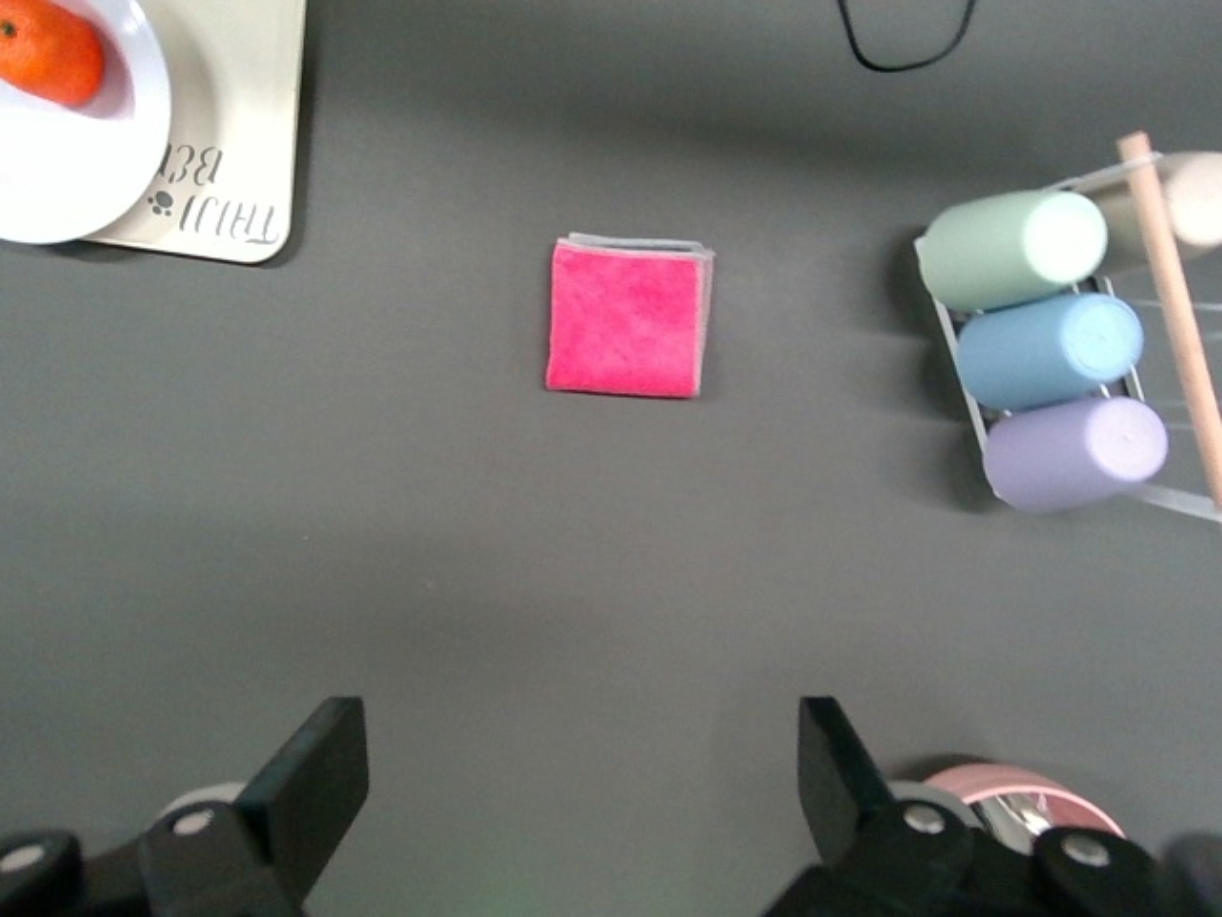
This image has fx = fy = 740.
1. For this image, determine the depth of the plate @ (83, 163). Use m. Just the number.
0.580
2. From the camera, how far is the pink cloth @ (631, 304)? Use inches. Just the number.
22.5
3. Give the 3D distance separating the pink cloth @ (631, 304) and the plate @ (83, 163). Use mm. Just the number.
449
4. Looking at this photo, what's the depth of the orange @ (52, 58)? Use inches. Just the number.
20.6
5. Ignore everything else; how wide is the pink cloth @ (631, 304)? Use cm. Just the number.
11.8
